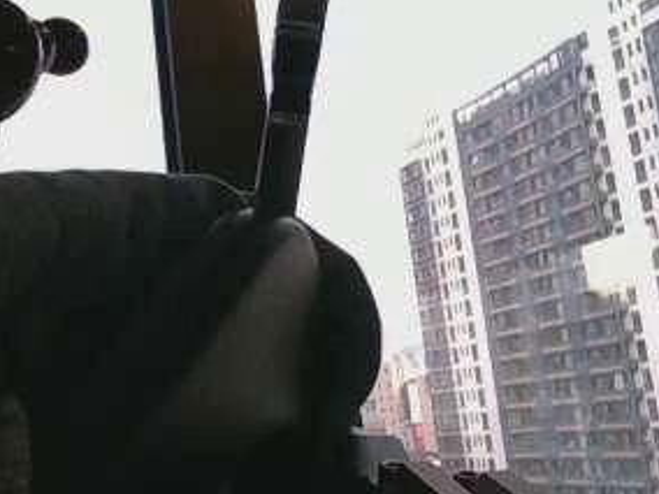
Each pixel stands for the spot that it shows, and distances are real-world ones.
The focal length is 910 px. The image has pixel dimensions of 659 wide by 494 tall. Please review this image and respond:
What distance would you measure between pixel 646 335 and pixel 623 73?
0.532 metres

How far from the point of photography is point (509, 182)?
1.734 m

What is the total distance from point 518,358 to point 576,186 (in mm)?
364

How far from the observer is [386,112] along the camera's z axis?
1659 millimetres

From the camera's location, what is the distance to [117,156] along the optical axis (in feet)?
4.746

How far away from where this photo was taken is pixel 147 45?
1.510 metres

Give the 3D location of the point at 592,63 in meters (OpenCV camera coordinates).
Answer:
(0.522, -0.368, 1.863)

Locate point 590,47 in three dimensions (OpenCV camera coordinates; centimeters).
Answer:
(51.9, -40.2, 187.1)

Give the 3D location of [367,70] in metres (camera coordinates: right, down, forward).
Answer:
(0.066, -0.321, 1.661)

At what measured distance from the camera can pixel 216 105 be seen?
1508 mm

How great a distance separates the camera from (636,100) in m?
1.889

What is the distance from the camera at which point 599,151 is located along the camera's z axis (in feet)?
5.998

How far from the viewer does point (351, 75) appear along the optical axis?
5.397ft

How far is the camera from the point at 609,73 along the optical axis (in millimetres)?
1875
